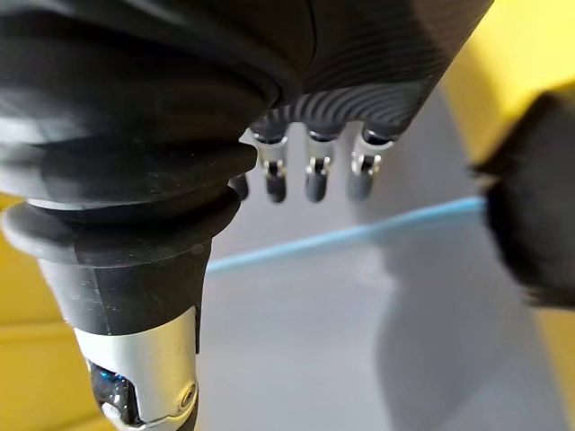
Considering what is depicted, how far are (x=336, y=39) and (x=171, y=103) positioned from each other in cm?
4.0

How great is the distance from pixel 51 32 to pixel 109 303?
2.27 inches

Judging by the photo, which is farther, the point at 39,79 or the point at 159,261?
the point at 159,261

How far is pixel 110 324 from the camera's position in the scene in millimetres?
72

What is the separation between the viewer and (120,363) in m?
0.08

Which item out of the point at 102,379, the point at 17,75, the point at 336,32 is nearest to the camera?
the point at 17,75

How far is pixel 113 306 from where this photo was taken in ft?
0.23

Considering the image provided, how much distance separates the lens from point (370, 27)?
0.06 meters

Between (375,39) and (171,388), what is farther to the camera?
(171,388)

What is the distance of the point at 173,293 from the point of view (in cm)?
7.6

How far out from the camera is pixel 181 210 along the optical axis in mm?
62

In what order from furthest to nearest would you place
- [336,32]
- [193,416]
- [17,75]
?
[193,416]
[336,32]
[17,75]

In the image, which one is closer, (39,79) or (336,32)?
(39,79)

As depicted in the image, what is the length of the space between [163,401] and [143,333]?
3.1cm

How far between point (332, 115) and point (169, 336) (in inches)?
3.48

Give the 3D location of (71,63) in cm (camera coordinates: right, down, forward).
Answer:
(-2.8, -2.2, 3.7)

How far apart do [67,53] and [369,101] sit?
7.5 centimetres

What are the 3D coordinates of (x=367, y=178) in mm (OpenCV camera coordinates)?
(52, -29, 162)

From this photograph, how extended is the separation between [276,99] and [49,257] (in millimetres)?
59

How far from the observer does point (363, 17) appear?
2.22 inches

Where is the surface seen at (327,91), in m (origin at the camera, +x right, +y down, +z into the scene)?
(0.014, -0.040, 0.081)

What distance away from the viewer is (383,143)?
12.4 centimetres

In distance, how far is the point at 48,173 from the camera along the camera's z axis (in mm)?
46
